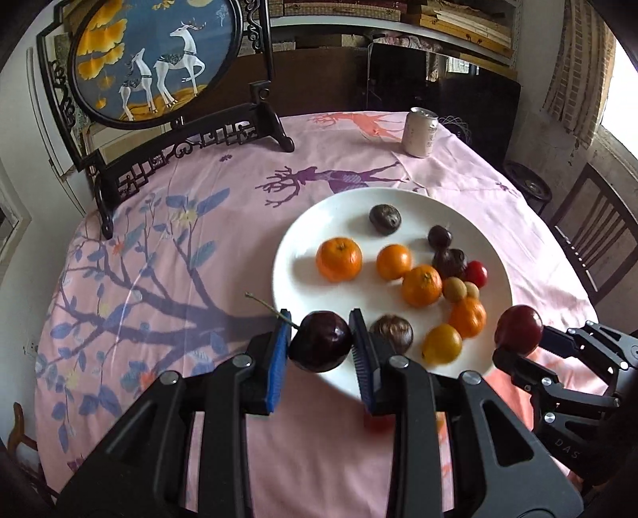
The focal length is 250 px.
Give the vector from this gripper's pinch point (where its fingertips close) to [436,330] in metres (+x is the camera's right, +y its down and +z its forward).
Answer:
(0.099, 0.031, 0.052)

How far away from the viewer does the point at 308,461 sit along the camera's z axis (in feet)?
0.480

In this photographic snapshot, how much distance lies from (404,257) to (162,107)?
16.98 inches

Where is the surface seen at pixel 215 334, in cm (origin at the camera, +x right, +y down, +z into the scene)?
(-10.2, 8.1, 21.6)

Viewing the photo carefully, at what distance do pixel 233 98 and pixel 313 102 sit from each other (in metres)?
0.362

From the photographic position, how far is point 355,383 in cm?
16.9

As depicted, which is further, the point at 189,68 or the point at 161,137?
the point at 161,137

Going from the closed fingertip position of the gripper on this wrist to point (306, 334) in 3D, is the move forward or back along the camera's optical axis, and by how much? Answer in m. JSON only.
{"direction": "back", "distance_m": 0.027}

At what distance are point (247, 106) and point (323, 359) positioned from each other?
45.4 centimetres

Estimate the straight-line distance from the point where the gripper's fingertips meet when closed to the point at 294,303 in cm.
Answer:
9.0

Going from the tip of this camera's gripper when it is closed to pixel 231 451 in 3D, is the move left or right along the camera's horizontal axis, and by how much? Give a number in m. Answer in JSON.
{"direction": "left", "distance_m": 0.019}

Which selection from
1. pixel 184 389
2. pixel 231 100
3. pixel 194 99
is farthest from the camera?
pixel 231 100

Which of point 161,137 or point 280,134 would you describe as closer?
point 161,137

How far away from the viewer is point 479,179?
0.374 meters

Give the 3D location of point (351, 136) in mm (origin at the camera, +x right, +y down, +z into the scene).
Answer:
(68, -245, 472)

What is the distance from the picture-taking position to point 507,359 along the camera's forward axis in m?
0.115

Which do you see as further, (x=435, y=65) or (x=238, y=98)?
(x=435, y=65)

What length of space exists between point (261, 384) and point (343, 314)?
16.5 centimetres

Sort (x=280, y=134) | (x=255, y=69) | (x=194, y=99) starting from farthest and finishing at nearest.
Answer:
1. (x=255, y=69)
2. (x=280, y=134)
3. (x=194, y=99)

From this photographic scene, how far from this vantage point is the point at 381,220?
0.275 m

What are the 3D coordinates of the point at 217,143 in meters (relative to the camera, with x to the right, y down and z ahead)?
(-0.194, -0.210, 0.411)

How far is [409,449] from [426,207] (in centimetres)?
29.9

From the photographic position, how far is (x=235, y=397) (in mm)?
57

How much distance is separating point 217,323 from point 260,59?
3.540 ft

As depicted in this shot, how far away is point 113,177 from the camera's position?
30.9 cm

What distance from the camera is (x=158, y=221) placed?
0.320 meters

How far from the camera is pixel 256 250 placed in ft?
0.906
